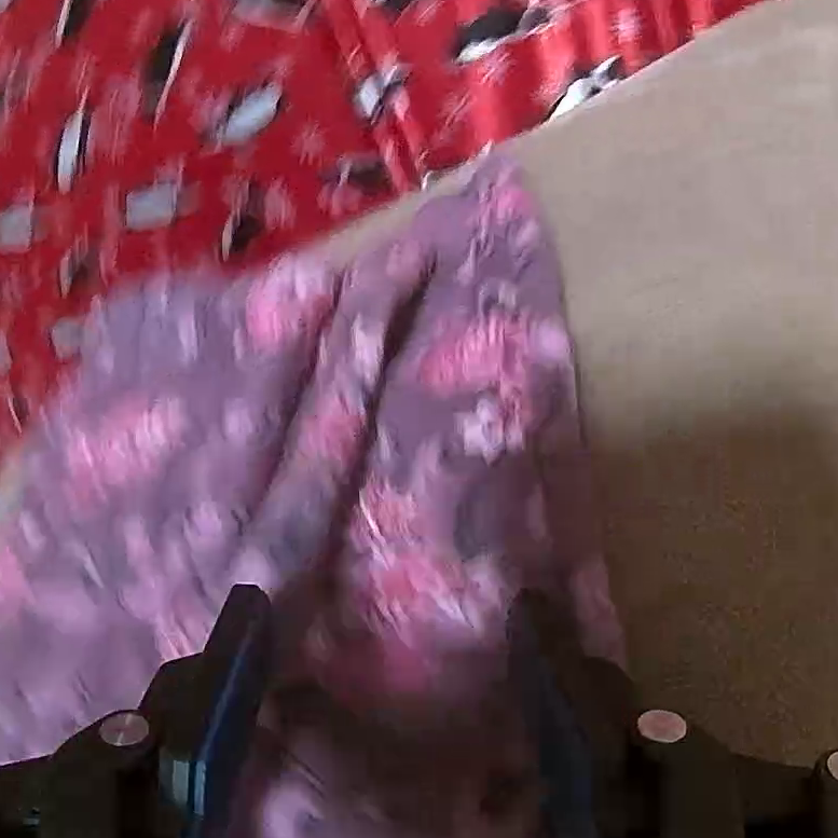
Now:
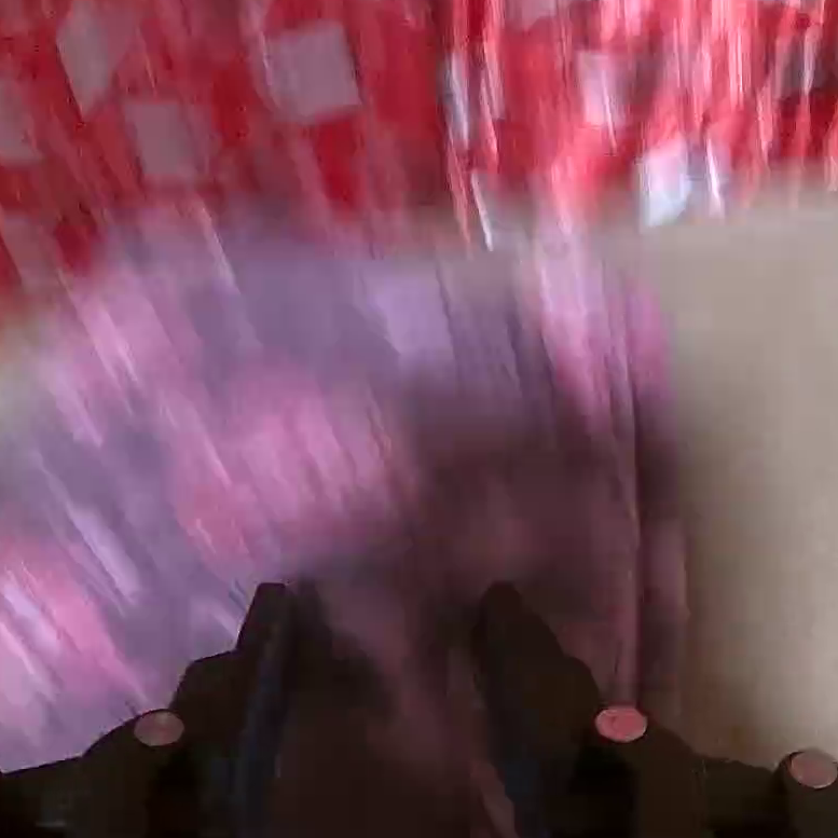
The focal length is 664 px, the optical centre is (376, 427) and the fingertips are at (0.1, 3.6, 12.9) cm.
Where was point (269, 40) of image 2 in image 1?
[190, 87]
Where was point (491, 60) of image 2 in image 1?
[368, 40]
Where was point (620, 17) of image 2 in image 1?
out of view
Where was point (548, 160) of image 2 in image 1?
[447, 105]
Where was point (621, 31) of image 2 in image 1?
out of view
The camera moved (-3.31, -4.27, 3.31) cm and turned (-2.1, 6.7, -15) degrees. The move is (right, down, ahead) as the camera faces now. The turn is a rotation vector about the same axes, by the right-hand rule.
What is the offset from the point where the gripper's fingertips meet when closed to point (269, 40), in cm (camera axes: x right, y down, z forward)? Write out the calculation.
In image 1: (190, 87)
Lens distortion: large, but it mostly cancels out here
With the camera's turn undone = (190, 87) rotated by (2.1, -6.7, 15) degrees = (204, -5)
Parallax in x = 204 − 269 = -65 px
Pixels from centre = 204 − 376 = -172 px
Depth = (focal length × move right − pixels from centre × move ahead) / parallax = (664 × (-3.31) − (-172) × 3.31) / (-65) = (-2197.84 − (-569.32)) / (-65) = -1628.52 / (-65) = 25.1 cm
Right of the camera ≈ -4.7 cm
Down from the camera ≈ -16.9 cm
From the fingertips = (right, down, depth) − fingertips = (-4.7, -16.9, 25.1) − (0.1, 3.6, 12.9) = (-4.8, -20.5, 12.2) cm
Between the fingers? no
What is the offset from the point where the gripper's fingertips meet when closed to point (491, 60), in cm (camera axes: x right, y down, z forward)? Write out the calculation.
In image 1: (368, 40)
Lens distortion: large, but it mostly cancels out here
With the camera's turn undone = (368, 40) rotated by (2.1, -6.7, 15) degrees = (396, 8)
Parallax in x = 396 − 491 = -95 px
Pixels from centre = 396 − 376 = 20 px
Depth = (focal length × move right − pixels from centre × move ahead) / parallax = (664 × (-3.31) − 20 × 3.31) / (-95) = (-2197.84 − 66.2) / (-95) = -2264.04 / (-95) = 23.8 cm
Right of the camera ≈ 4.7 cm
Down from the camera ≈ -14.9 cm
From the fingertips = (right, down, depth) − fingertips = (4.7, -14.9, 23.8) − (0.1, 3.6, 12.9) = (4.6, -18.5, 10.9) cm
Between the fingers? no
